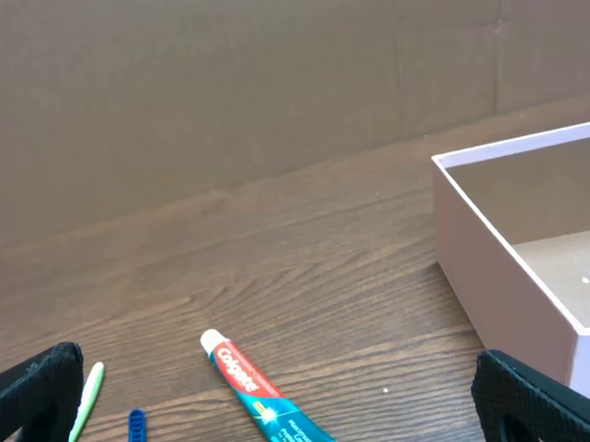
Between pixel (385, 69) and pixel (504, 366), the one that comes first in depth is pixel (504, 366).
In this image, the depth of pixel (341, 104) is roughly 57.1 cm.
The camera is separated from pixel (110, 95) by 51.9 cm.
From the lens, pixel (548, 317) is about 17.8 cm away.
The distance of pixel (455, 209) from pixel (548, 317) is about 11.4 cm.
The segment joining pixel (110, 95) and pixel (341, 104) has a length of 31.5 cm.
